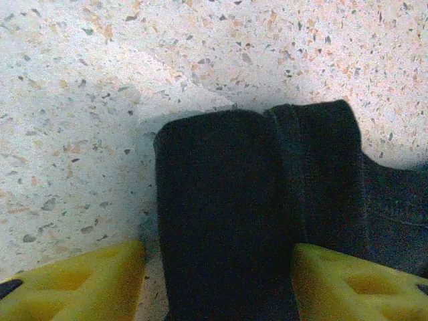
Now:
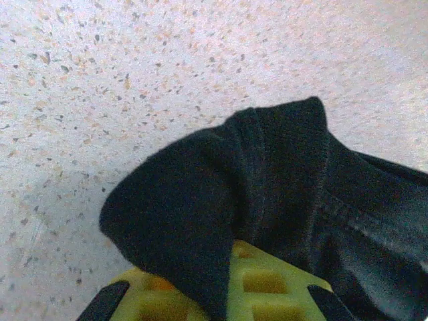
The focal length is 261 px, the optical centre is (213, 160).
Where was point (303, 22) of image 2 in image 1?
out of view
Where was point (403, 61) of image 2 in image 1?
out of view
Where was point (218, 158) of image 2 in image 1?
moved
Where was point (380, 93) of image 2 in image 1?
out of view
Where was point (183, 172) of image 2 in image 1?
moved
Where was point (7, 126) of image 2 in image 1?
[105, 236]
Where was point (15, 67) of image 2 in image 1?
[126, 152]
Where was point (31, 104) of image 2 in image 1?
[137, 206]
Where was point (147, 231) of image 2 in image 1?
on the gripper
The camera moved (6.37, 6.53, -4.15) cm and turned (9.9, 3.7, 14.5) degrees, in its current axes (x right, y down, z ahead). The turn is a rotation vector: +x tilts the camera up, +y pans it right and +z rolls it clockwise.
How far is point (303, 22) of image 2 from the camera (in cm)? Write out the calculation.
Same point in image 1: out of view, so can't triangulate
Estimated depth ≈ 23.0 cm
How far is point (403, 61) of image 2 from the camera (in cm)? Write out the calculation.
Same point in image 1: out of view, so can't triangulate
Estimated depth ≈ 31.0 cm
